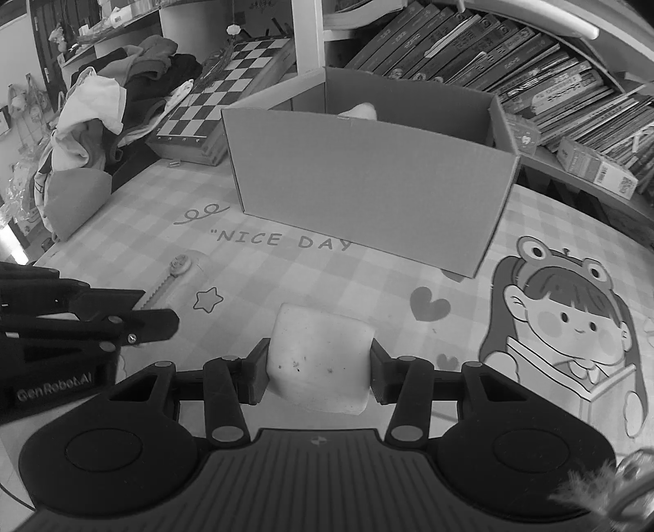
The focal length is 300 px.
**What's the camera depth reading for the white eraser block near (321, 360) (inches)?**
Estimated at 4.9 inches.

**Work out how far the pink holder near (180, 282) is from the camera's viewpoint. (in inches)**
Depth: 6.8 inches.

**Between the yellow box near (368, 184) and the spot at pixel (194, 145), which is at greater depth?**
The spot at pixel (194, 145) is deeper.

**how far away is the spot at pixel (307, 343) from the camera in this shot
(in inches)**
About 5.0 inches.

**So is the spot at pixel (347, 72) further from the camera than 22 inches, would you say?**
no

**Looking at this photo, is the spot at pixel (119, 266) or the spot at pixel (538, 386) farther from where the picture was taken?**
The spot at pixel (119, 266) lies farther out.

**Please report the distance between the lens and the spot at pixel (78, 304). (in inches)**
That's 5.1 inches.

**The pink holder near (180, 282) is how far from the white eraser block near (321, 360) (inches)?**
Estimated: 4.0 inches.

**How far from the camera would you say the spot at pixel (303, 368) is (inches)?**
The spot at pixel (303, 368) sits about 4.8 inches away.

